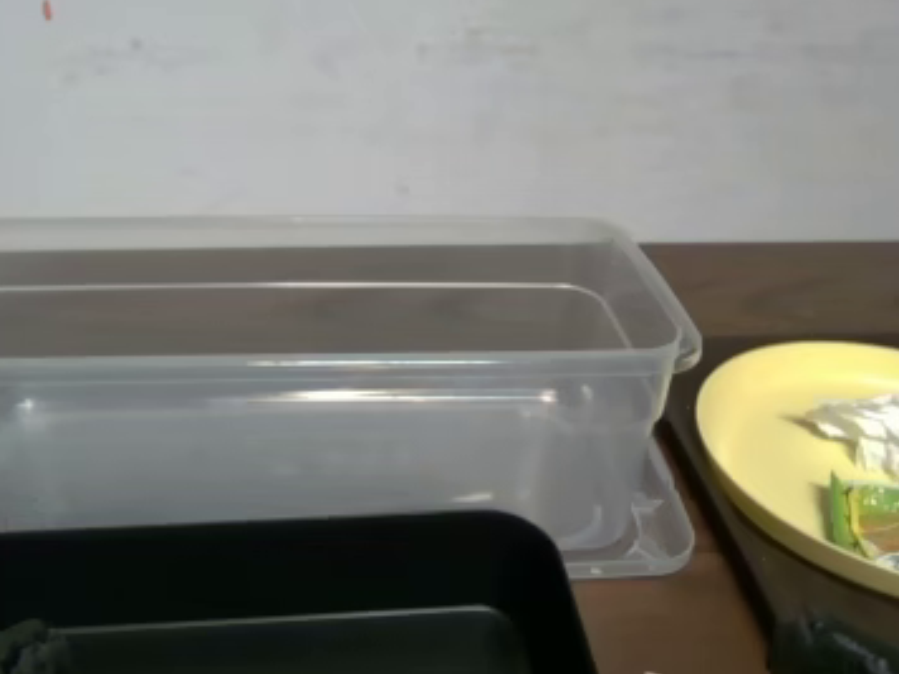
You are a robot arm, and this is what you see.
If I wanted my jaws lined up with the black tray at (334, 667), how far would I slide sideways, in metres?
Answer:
Measured left/right from the fingertips, the black tray at (334, 667) sits 0.029 meters to the left.
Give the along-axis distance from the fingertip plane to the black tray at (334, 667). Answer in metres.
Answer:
To be level with the black tray at (334, 667), the gripper must still advance 0.144 meters.
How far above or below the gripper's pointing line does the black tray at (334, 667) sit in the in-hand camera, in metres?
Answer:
From the hand camera's perspective, the black tray at (334, 667) is offset from the gripper centerline by 0.150 meters down.
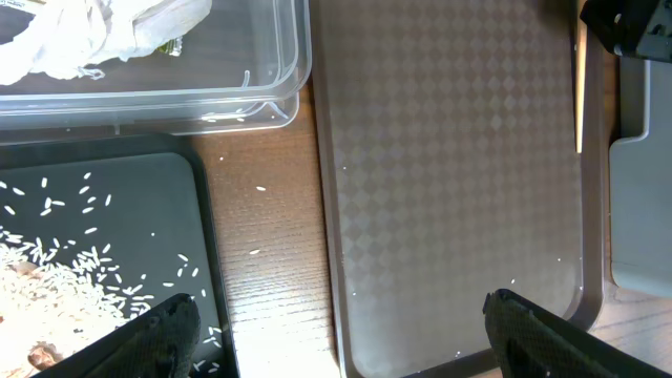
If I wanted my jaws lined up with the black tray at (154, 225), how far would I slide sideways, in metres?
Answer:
Measured left/right from the fingertips, the black tray at (154, 225) sits 0.124 meters to the left.
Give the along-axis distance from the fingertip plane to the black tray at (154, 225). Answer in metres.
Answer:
To be level with the black tray at (154, 225), the gripper must still advance 0.124 meters.
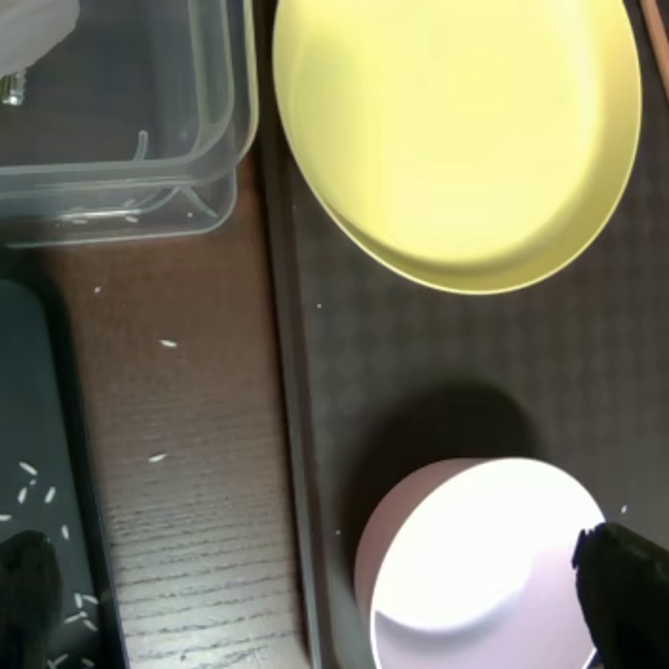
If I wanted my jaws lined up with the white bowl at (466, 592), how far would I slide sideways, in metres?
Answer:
Measured left/right from the fingertips, the white bowl sits 0.075 meters to the right.
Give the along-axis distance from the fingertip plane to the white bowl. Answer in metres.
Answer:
To be level with the white bowl, the gripper must still advance 0.145 meters.
